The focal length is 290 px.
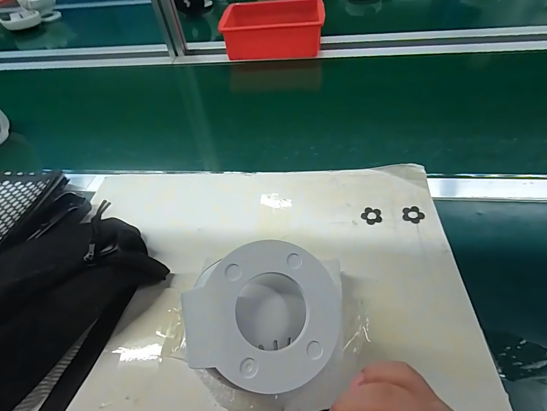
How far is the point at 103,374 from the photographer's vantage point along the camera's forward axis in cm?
29.2

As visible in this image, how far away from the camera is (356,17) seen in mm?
970

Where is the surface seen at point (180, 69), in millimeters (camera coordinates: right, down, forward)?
(-234, -341, 749)

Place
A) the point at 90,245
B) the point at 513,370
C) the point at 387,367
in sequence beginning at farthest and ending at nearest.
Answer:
1. the point at 90,245
2. the point at 513,370
3. the point at 387,367

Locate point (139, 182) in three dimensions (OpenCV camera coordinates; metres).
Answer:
(-0.205, -0.034, 0.452)

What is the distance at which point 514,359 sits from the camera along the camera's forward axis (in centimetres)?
27.4

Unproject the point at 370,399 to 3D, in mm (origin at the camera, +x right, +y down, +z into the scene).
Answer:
(52, 104, 156)

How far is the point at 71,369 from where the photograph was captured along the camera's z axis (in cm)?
29.6

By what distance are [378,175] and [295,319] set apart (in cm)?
28.8

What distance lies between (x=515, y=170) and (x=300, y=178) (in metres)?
0.310

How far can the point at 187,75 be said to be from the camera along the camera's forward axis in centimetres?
76.5

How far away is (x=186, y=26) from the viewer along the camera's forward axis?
0.970 meters

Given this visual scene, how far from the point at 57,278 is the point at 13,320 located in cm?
5.0

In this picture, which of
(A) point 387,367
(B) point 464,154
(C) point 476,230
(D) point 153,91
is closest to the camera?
(A) point 387,367

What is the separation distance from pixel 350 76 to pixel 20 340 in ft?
2.423

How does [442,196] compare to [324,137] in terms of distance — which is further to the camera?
[324,137]

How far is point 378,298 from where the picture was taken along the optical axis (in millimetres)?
318

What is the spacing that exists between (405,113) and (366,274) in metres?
0.479

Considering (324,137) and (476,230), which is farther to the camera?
(324,137)

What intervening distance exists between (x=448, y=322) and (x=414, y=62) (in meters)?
0.552

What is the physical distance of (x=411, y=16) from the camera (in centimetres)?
97.3

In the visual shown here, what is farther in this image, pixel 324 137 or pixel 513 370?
pixel 324 137

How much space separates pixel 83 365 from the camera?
0.297 meters
